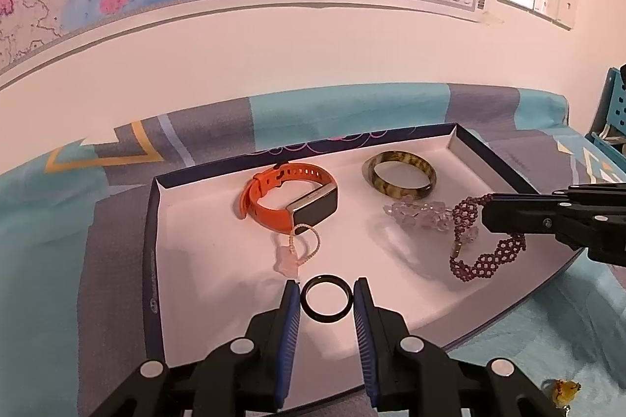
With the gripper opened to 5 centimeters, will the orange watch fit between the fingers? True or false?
false
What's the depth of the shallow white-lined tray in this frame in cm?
19.2 centimeters
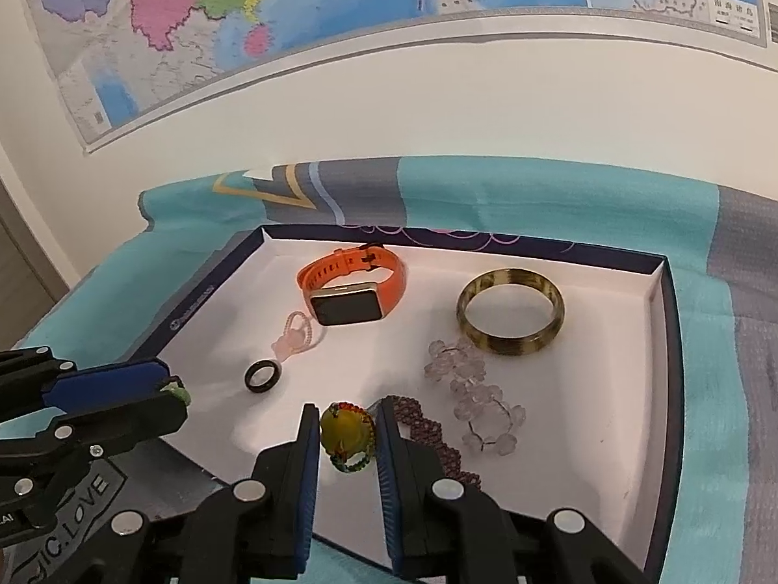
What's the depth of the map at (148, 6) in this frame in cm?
30.7 centimeters
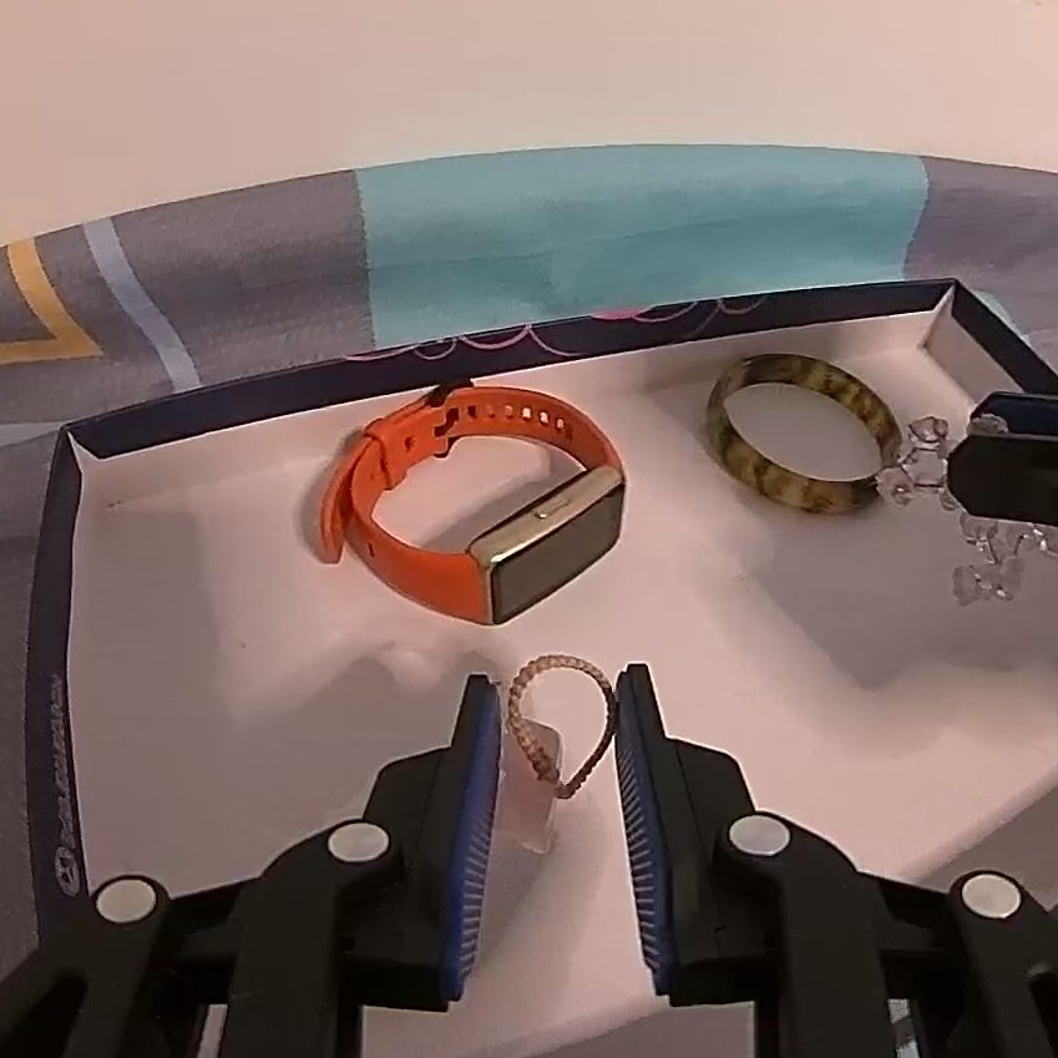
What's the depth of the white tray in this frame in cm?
15.8 centimeters
